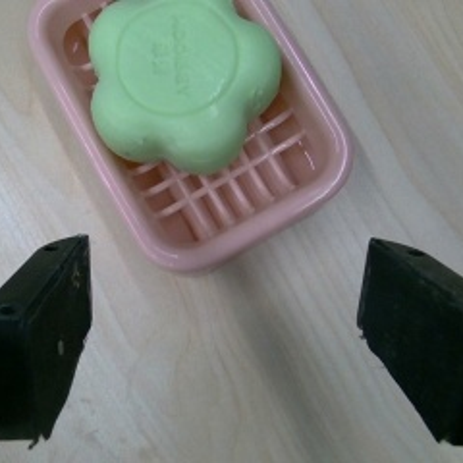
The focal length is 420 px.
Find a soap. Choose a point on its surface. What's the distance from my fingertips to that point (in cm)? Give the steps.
Where the fingertips would meet: at (217, 255), depth: about 11.2 cm
Soap: at (186, 80), depth: about 13.0 cm
Forward = object depth - fingertip depth = 13.0 - 11.2 = 1.8 cm
Right of the fingertips: about -0.8 cm
Down from the fingertips: about -5.4 cm
Straight-line distance = sqrt(forward^2 + right^2 + down^2) = sqrt(1.8^2 + (-0.8)^2 + (-5.4)^2) = 5.7 cm
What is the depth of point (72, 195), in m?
0.184
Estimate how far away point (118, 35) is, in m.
0.133
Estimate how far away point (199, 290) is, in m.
0.176
